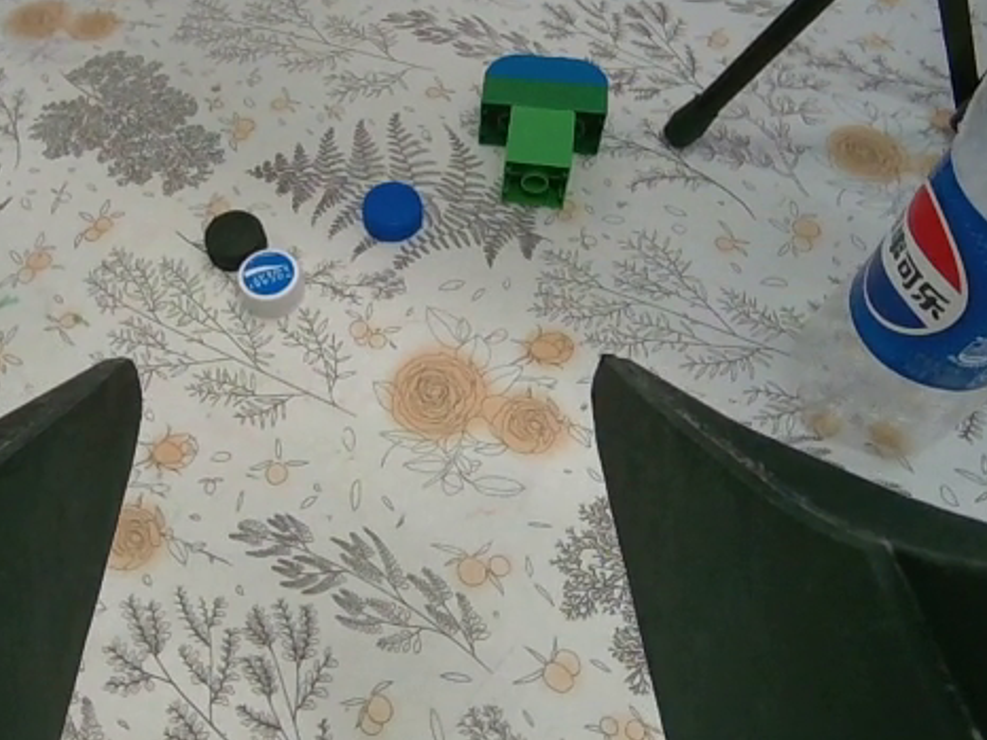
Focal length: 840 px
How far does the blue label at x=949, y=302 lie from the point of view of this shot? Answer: 258 millimeters.
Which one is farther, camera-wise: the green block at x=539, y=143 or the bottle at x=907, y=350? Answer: The green block.
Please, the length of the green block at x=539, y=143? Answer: 47 millimeters.
